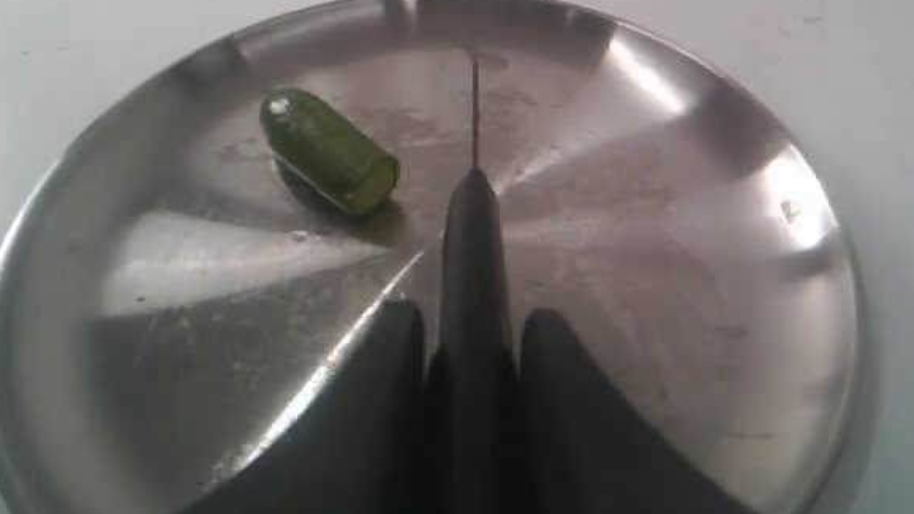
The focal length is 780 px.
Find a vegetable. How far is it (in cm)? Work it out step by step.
Location: (329, 147)
Endpoints: (262, 103), (388, 201)
Apparent size = √((388 - 262)² + (201 - 103)²) = 160 px
Real size ≈ 5.6 cm
Depth = focal length × real size / apparent size = 780 × 5.6 / 160 = 27.3 cm
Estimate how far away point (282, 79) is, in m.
0.310
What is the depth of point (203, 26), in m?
0.351
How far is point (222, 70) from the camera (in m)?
0.307
